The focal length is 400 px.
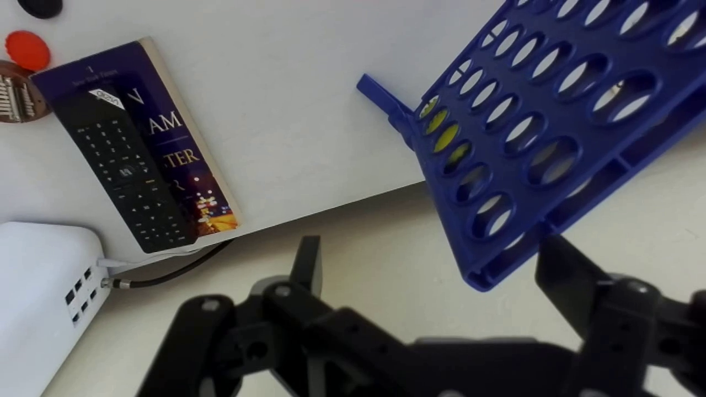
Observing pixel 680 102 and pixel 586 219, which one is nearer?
pixel 680 102

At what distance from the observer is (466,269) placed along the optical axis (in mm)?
179

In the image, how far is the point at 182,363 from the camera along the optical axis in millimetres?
87

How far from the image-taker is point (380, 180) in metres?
0.425

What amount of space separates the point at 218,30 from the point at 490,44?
0.225m

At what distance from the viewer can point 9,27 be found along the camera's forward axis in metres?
0.338

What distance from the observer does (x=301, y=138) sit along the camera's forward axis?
1.311 feet

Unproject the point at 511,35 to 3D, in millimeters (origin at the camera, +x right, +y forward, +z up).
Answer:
(105, 271, 111)

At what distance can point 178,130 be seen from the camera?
1.192 feet

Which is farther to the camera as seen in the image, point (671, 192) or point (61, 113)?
point (671, 192)

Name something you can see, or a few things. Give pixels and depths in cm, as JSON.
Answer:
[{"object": "book", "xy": [166, 122], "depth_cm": 35.9}, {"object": "blue grid", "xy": [584, 126], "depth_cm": 16.7}]

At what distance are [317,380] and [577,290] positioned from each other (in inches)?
3.53

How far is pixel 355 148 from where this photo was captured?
0.406m

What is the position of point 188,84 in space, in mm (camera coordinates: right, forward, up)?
(-152, 369, 106)

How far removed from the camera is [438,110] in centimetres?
30.1

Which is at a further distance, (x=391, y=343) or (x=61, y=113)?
(x=61, y=113)

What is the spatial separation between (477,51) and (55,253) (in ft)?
1.393

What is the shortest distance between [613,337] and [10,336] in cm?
41.6
